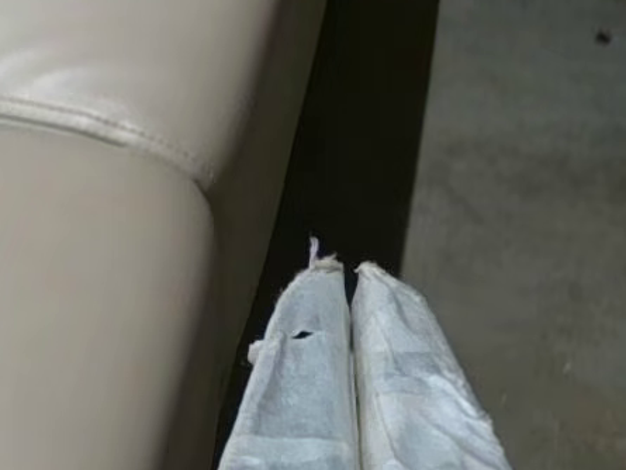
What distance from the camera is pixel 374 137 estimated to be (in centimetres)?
98.3

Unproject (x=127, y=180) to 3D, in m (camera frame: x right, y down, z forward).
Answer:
(-0.078, -0.021, 0.376)

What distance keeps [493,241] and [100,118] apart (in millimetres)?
586

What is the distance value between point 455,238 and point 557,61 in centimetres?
28.7

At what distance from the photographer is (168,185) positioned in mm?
381

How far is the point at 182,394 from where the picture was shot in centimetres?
33.3

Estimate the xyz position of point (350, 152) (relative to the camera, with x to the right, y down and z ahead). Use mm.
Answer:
(36, -82, 967)

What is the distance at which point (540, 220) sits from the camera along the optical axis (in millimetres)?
930

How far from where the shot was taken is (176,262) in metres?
0.360

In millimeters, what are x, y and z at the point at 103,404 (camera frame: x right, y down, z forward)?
(-74, 60, 310)

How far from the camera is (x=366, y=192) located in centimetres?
93.7

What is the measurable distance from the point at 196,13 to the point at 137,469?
0.741 ft

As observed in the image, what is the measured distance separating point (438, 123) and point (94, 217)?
686 millimetres

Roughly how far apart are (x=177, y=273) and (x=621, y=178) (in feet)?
2.357

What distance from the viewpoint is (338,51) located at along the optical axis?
3.459 ft

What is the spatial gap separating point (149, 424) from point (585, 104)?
82.5 cm

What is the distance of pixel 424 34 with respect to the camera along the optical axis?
1.085 metres

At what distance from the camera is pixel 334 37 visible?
3.486 feet
